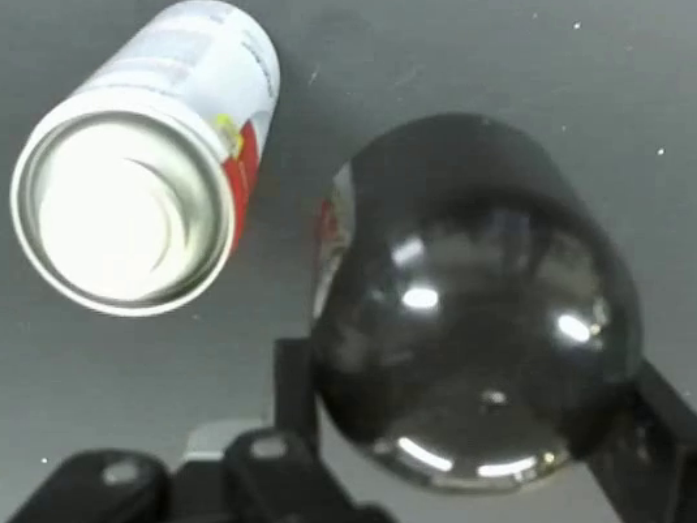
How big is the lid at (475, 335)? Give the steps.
True size ≈ 6.4 cm
Endpoints: (379, 138), (544, 477)
Size in pixels = √((544 − 379)² + (477 − 138)²) = 377 px
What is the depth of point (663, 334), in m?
0.38
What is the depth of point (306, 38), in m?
0.34
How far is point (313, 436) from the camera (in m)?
0.13
